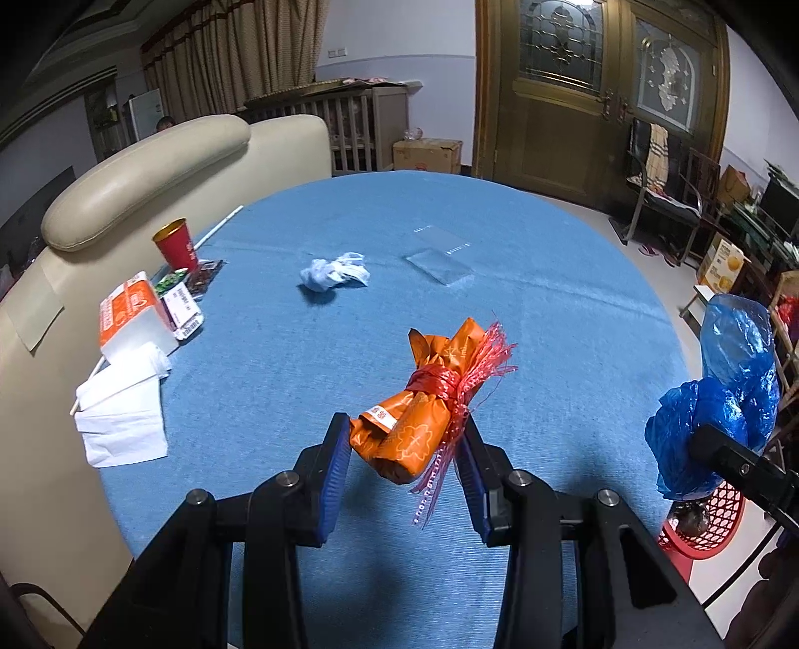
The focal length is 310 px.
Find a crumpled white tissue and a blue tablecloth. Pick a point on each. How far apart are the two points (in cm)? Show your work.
Crumpled white tissue: pixel (334, 272), depth: about 31.6 cm
Blue tablecloth: pixel (550, 309), depth: about 31.2 cm
Gap in the image plane: about 24.0 cm
Depth gap = 31.6 - 31.2 = 0.4 cm
Distance = sqrt(gap in the image plane^2 + depth gap^2) = sqrt(24.0^2 + 0.4^2) = 24.0 cm
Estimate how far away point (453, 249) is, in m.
0.397
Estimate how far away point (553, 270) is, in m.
0.364
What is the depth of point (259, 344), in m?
0.291
